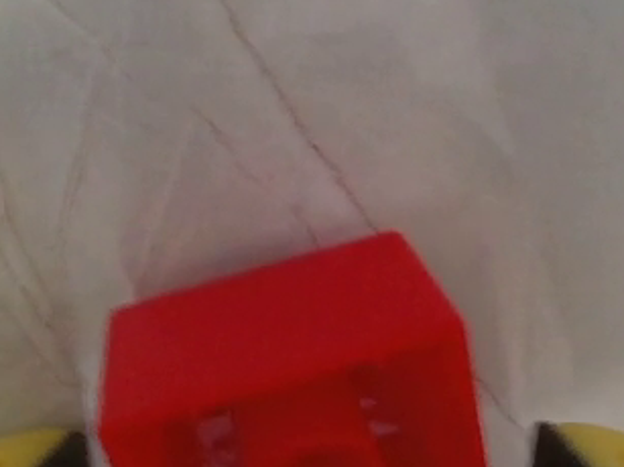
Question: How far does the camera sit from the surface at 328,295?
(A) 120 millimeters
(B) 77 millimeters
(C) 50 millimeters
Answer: (B)

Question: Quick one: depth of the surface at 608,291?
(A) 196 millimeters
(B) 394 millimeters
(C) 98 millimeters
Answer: (C)

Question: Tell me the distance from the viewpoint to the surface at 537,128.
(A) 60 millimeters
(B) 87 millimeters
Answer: (B)

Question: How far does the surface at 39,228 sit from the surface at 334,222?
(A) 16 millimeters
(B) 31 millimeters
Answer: (B)

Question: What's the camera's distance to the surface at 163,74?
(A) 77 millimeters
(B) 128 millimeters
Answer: (A)

